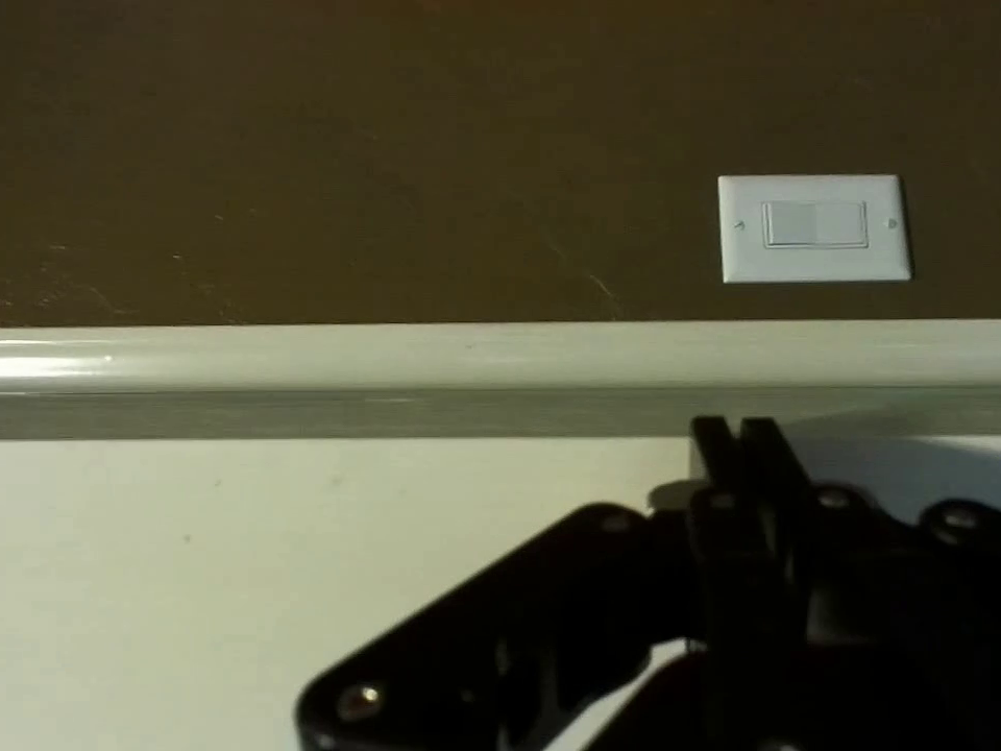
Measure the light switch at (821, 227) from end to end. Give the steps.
Physical size ≈ 12.3 cm
Edge pixels: (720, 229), (904, 227)
Size in the image = √((904 - 720)² + (229 - 227)²) = 184 px
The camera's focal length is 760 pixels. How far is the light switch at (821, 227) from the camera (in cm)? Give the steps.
Depth = focal length × physical size / size in the image = 760 × 12.3 / 184 = 50.8 cm
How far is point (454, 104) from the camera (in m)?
0.53
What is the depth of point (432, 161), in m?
0.52
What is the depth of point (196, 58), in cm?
54.3
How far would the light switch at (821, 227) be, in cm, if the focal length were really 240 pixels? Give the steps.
Depth = focal length × physical size / size in the image = 240 × 12.3 / 184 = 16.0 cm
